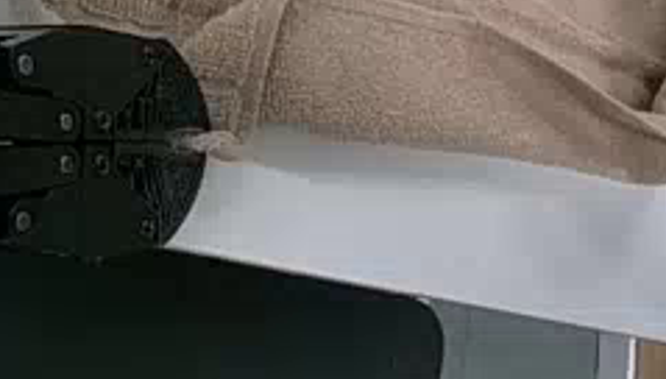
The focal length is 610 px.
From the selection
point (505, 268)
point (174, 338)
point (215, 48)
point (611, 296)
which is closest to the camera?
point (215, 48)

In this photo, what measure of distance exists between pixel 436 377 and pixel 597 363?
3.095 ft

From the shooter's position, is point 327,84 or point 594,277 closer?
point 327,84

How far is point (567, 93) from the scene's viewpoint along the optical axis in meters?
0.293

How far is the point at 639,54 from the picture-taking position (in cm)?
37.0

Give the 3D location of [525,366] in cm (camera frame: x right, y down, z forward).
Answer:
(45.8, 42.0, 141.8)

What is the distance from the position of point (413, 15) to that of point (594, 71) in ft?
0.499

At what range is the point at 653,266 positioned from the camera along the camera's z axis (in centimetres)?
37.2

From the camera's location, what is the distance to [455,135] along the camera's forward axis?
0.271 metres

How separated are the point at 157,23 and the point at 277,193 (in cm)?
7.4

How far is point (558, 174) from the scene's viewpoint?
326 mm

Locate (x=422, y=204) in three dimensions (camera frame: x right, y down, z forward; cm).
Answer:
(4.1, 0.7, 27.0)

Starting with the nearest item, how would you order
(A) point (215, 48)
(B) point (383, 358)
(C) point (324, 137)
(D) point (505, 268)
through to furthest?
(A) point (215, 48)
(C) point (324, 137)
(D) point (505, 268)
(B) point (383, 358)

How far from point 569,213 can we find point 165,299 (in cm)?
48.8

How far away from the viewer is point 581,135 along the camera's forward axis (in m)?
0.303

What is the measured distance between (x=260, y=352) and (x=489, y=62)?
0.522m

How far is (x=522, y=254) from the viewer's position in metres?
0.304

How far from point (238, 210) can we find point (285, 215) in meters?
0.019

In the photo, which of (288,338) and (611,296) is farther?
(288,338)

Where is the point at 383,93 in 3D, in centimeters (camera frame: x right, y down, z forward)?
(2.2, -4.1, 25.2)

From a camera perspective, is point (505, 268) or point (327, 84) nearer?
point (327, 84)

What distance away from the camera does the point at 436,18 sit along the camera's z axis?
0.267m

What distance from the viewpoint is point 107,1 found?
0.206 metres
